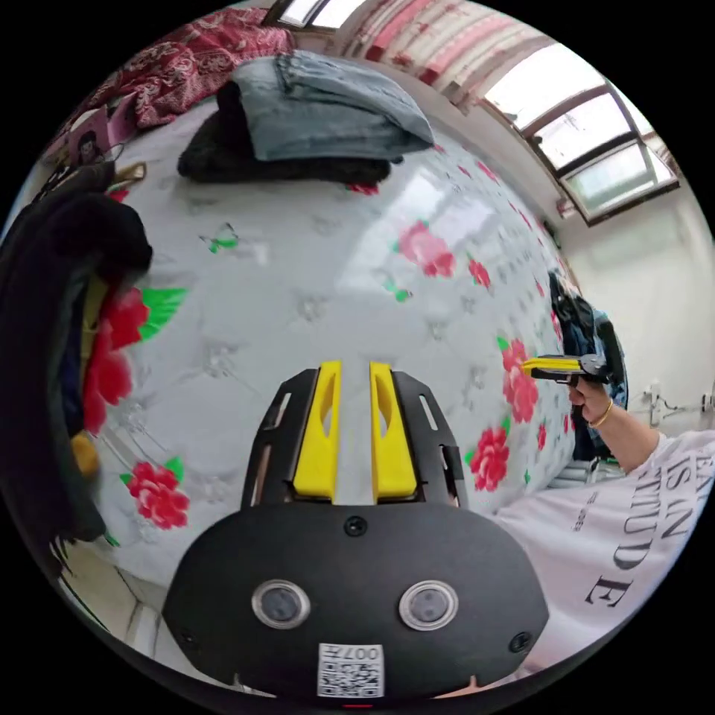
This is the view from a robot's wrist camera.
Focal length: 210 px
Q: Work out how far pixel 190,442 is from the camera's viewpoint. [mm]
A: 198 mm
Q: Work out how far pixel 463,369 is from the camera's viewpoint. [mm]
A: 406 mm
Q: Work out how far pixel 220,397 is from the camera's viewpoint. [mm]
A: 225 mm
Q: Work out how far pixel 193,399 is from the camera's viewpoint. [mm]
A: 209 mm
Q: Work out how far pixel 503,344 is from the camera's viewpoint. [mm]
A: 496 mm
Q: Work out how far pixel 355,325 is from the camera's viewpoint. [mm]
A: 320 mm
